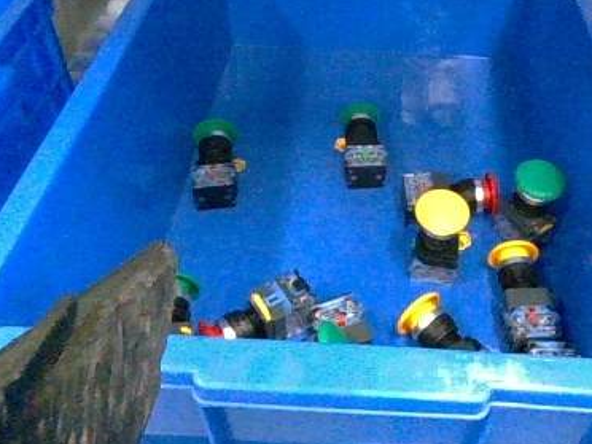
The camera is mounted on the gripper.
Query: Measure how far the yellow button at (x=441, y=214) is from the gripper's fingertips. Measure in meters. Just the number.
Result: 0.367
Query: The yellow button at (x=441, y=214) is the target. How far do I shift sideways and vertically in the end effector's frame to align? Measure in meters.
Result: right: 0.039, down: 0.215
